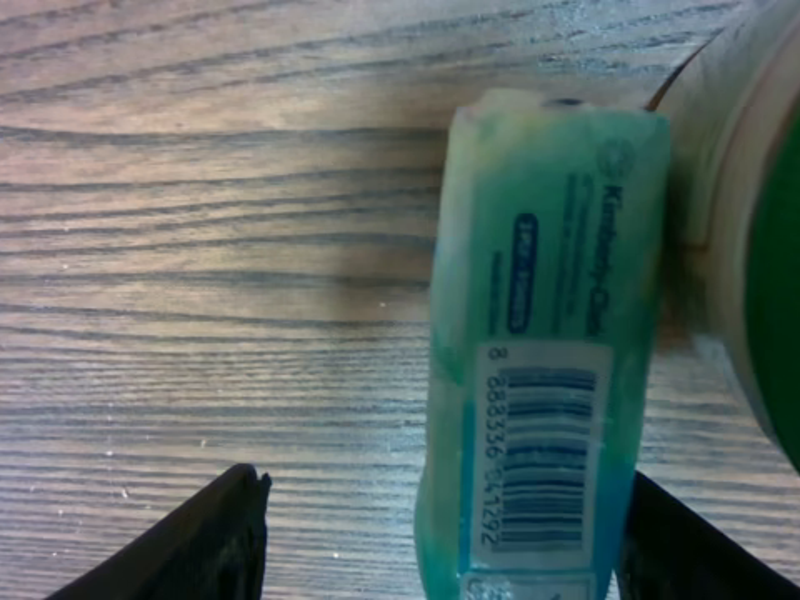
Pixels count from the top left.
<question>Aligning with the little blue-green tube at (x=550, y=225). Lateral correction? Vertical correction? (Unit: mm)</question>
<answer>11 millimeters to the right, 54 millimeters up</answer>
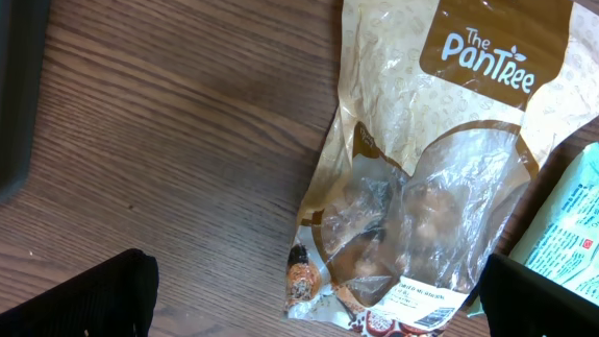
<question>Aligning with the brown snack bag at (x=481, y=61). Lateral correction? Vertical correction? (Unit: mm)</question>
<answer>80 millimeters to the right, 40 millimeters up</answer>
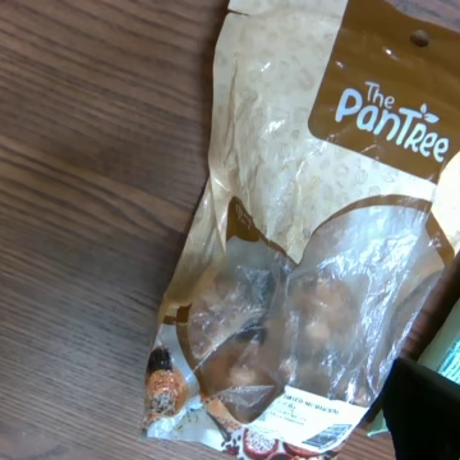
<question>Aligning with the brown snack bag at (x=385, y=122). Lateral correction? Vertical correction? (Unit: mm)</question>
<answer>80 millimeters to the right, 40 millimeters up</answer>
